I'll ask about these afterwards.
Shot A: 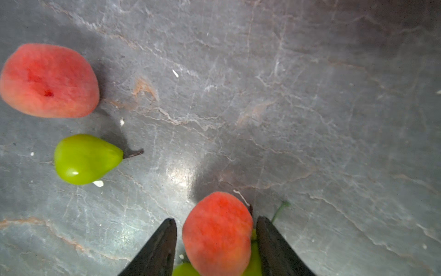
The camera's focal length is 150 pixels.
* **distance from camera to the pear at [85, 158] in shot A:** 96 mm
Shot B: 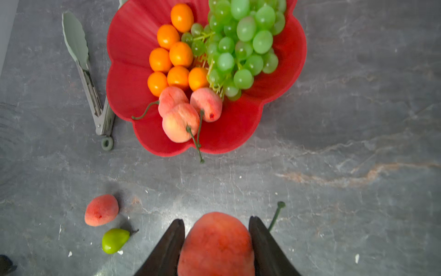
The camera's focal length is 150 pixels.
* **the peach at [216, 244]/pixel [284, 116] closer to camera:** the peach at [216, 244]
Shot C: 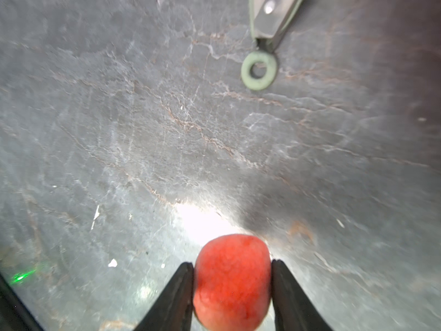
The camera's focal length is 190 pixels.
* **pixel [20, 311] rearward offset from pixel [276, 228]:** 103 mm
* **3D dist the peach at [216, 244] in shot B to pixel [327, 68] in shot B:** 214 mm
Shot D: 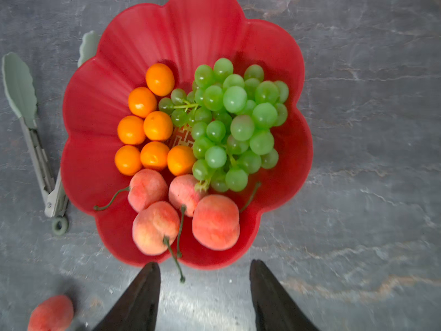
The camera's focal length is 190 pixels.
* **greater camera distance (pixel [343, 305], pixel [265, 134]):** pixel [343, 305]
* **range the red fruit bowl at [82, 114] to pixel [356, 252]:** 316 mm
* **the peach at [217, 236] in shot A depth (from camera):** 79 mm
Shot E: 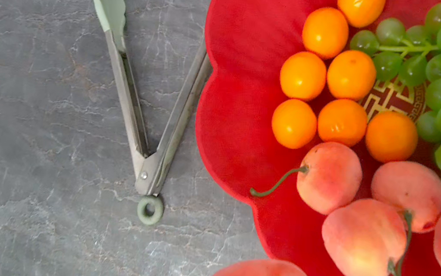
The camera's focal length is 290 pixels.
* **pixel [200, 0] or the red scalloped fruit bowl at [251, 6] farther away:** pixel [200, 0]
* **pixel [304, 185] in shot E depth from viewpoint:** 180 mm
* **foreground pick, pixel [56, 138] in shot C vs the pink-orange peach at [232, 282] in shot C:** the pink-orange peach at [232, 282] in shot C
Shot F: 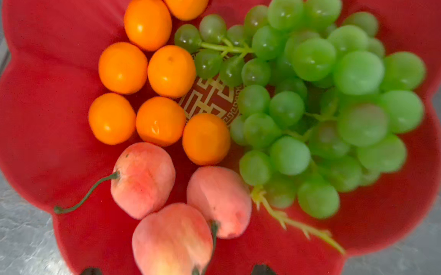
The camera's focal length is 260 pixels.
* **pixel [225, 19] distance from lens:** 191 mm
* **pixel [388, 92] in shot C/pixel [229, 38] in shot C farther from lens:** pixel [229, 38] in shot C
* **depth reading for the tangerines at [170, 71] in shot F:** 160 mm
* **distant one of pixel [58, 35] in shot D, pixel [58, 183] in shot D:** pixel [58, 35] in shot D
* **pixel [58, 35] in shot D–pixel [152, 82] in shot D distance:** 210 mm
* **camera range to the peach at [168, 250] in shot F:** 125 mm
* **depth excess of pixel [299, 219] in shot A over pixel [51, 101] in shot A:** 21 mm
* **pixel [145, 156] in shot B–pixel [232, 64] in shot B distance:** 188 mm
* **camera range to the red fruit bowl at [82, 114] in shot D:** 198 mm
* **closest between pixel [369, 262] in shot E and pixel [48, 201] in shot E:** pixel [369, 262] in shot E
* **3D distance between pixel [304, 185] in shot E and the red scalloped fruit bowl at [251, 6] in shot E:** 124 mm
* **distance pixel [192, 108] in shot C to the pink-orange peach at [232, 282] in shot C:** 113 mm
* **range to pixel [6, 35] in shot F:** 129 mm
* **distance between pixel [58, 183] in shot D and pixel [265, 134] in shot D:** 256 mm
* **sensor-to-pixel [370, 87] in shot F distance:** 125 mm
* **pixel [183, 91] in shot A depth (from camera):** 104 mm
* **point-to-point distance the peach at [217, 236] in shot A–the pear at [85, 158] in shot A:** 90 mm
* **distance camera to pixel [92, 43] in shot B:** 302 mm
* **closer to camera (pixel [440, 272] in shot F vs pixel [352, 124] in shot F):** pixel [352, 124] in shot F
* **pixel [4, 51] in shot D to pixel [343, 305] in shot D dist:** 574 mm
